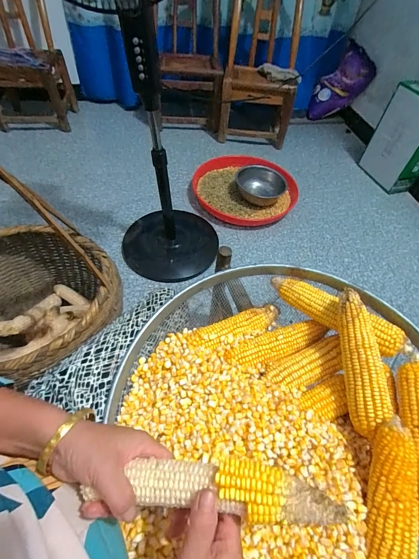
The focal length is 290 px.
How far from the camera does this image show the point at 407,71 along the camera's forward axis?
1.257 m

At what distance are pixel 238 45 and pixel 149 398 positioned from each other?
173.3 cm

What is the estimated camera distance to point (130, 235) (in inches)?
46.49

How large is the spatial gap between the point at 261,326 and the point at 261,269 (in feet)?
0.345

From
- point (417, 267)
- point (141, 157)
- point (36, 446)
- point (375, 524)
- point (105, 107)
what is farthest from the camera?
point (105, 107)

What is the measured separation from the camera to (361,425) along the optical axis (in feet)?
1.299

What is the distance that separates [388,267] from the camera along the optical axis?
1.072m

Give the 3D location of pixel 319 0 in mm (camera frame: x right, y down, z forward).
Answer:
(528, -1341, 1356)

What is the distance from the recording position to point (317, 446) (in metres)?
0.391

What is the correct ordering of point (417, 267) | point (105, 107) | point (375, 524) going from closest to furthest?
1. point (375, 524)
2. point (417, 267)
3. point (105, 107)

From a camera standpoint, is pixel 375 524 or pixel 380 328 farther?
pixel 380 328

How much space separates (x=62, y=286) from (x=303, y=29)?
5.461 ft

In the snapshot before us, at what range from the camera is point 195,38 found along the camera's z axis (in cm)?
153.6

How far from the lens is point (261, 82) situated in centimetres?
132.5

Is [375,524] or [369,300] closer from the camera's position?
[375,524]

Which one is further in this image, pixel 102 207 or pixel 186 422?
pixel 102 207

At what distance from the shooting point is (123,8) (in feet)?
1.606

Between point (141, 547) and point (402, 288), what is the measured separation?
1.074 m

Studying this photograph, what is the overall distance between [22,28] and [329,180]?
1524 mm

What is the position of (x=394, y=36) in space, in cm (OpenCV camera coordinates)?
(85.2, -112.3, 130.1)

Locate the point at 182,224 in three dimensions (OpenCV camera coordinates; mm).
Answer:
(-110, -227, 1170)

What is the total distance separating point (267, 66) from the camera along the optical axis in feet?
4.370

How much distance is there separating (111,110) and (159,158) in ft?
3.502
